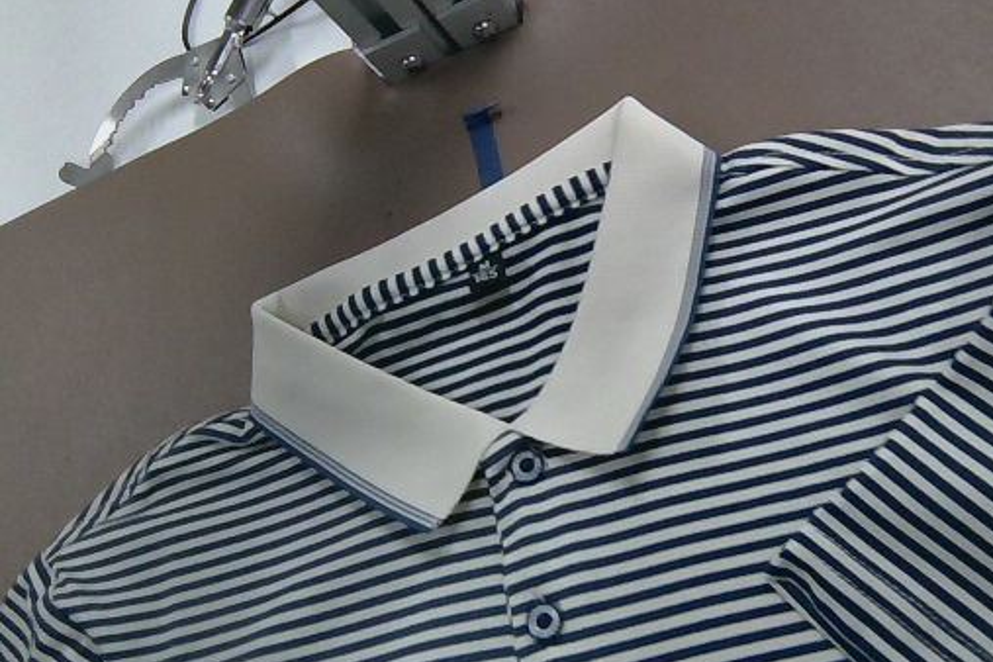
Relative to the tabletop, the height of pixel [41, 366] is 0.0 centimeters.
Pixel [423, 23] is 2.5 centimeters above the tabletop.
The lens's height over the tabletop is 27.9 centimeters.
